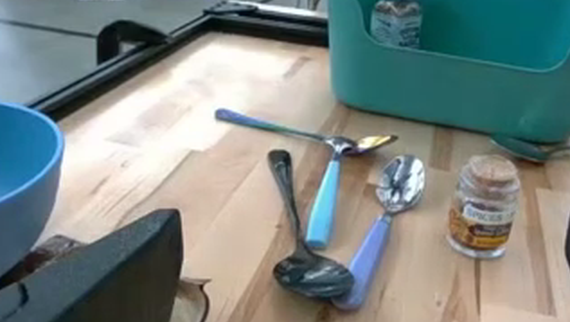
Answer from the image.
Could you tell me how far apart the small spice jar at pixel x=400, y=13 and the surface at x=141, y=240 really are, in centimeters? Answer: about 51.6 cm
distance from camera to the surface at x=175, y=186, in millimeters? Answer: about 431 mm
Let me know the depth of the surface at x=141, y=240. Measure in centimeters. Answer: about 9.3 cm
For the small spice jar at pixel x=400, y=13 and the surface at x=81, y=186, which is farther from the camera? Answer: the small spice jar at pixel x=400, y=13
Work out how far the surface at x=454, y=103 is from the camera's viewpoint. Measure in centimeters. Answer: about 50.3 cm
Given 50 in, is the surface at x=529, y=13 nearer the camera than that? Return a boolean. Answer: true
